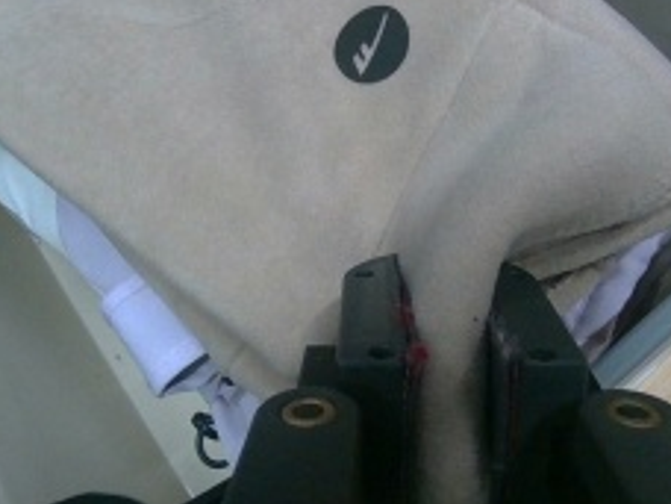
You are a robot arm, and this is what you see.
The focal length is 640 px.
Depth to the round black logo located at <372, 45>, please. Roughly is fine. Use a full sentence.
The estimated depth of the round black logo located at <372, 45> from the camera is 0.12 m.
